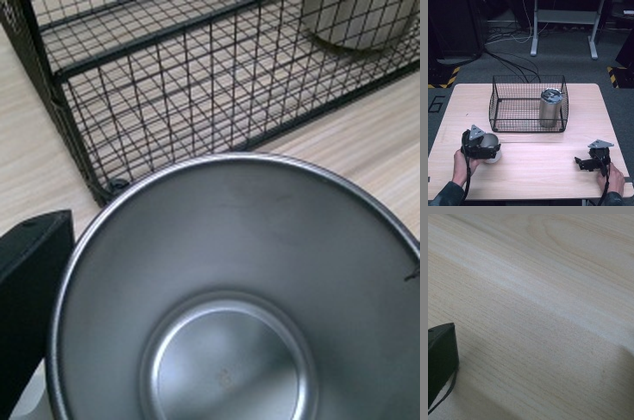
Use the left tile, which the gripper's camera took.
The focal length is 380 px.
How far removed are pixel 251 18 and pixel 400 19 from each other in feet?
0.400

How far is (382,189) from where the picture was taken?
23.5 cm

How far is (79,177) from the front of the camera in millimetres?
240

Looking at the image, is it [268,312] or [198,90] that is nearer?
[268,312]

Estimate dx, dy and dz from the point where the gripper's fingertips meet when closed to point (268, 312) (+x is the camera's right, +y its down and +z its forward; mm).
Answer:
(8, 25, 8)

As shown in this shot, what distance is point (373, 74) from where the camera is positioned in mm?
287

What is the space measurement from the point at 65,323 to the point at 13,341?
0.047 feet

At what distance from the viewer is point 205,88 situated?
0.284 m

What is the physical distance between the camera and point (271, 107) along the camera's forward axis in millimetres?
272

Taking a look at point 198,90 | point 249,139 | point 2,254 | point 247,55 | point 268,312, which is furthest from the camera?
point 247,55

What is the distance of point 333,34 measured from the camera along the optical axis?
0.938 ft

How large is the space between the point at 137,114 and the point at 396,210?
18.1 cm

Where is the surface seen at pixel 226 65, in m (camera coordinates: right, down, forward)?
(0.013, -0.114, 0.299)

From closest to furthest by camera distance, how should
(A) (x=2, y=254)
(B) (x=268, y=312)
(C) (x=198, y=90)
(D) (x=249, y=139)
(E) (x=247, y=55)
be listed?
(A) (x=2, y=254), (B) (x=268, y=312), (D) (x=249, y=139), (C) (x=198, y=90), (E) (x=247, y=55)

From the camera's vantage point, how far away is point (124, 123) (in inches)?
10.44

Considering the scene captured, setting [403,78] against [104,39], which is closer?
[403,78]

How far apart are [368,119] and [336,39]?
0.234ft

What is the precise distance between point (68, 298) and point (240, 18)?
32.1 cm

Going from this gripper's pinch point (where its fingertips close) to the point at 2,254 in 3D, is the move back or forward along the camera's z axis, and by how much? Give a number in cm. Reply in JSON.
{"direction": "back", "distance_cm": 4.1}

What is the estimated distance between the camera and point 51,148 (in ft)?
0.834

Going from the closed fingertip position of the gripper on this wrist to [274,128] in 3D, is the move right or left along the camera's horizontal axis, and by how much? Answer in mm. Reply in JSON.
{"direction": "right", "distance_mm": 33}

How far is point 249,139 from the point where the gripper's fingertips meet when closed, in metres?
0.151

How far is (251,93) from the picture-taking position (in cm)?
27.4

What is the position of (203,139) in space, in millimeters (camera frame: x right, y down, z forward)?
(-4, -48, 256)

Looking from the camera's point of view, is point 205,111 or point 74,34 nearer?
point 205,111

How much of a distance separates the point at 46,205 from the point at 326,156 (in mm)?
180

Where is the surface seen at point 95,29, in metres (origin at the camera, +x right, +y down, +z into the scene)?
(-0.099, -0.157, 0.328)
